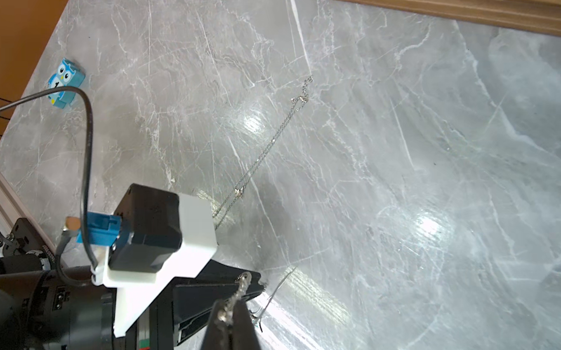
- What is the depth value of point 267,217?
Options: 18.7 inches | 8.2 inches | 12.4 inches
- 12.4 inches
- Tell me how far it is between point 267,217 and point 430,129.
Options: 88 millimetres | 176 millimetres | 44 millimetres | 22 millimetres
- 176 millimetres
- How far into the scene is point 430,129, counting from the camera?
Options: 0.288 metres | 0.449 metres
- 0.288 metres
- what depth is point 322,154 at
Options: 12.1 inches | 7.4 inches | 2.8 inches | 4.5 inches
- 12.1 inches
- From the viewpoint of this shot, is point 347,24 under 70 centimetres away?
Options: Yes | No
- Yes
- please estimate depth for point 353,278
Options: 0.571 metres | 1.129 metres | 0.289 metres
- 0.289 metres
